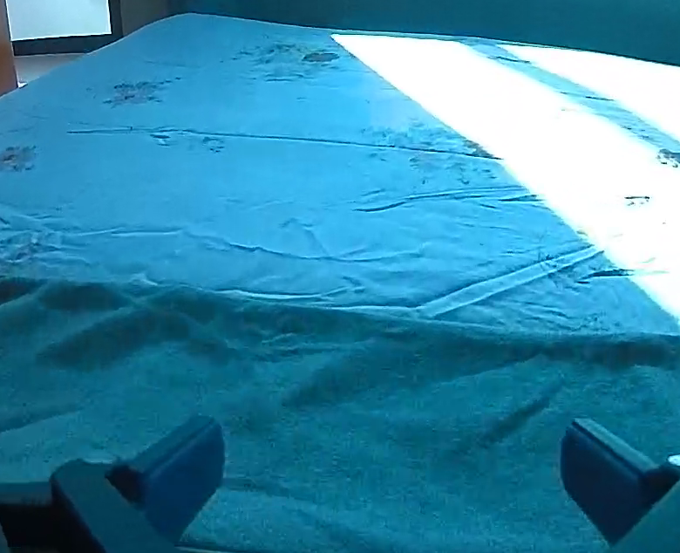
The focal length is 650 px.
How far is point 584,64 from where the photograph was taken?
92.6cm

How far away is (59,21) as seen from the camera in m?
3.41

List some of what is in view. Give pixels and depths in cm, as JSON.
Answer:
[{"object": "pale blue floral sheet", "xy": [236, 188], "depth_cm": 56.6}, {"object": "pants", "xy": [323, 380], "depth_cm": 34.9}]

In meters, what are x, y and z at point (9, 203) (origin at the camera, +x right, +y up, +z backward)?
(-0.324, 0.070, -0.574)

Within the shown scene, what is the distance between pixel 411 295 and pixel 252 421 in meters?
0.14

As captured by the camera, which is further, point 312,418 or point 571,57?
point 571,57

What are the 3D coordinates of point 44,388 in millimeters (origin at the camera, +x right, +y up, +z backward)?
(-171, -64, -344)

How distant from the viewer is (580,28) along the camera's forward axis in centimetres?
136.3

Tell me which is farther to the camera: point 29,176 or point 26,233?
point 29,176

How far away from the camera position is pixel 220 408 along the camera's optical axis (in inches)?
13.11

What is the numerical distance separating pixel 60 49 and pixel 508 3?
9.800 feet

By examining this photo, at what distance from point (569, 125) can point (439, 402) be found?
47.0cm

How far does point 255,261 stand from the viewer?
1.509 ft

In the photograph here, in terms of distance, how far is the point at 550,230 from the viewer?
0.48 m

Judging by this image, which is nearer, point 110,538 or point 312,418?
point 110,538

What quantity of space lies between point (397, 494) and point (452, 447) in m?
0.04

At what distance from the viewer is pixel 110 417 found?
1.074 ft

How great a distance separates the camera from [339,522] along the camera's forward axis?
266 millimetres
